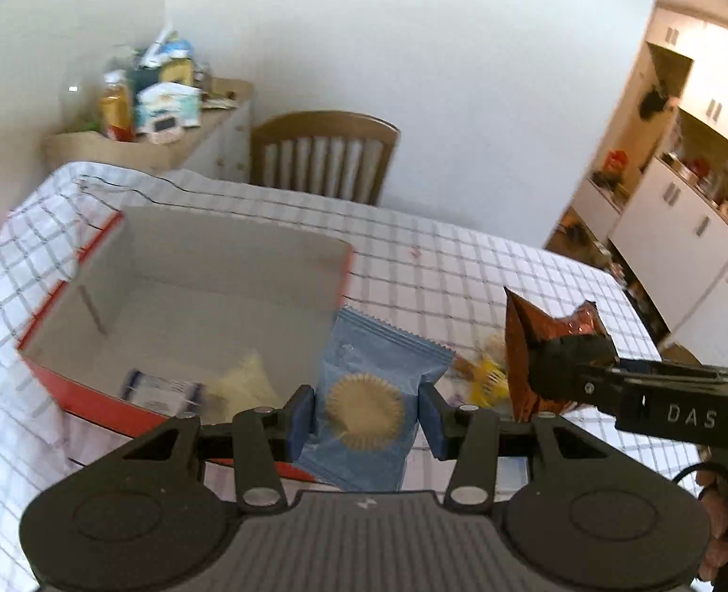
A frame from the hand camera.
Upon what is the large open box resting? The large open box is resting on a table covered with a checked cloth.
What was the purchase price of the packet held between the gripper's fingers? The photo cannot show this.
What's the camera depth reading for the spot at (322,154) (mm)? 984 millimeters.
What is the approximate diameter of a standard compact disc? Approximately 12 centimetres.
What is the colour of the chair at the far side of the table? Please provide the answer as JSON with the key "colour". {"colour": "brown"}
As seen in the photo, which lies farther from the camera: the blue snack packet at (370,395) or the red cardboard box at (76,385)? The red cardboard box.
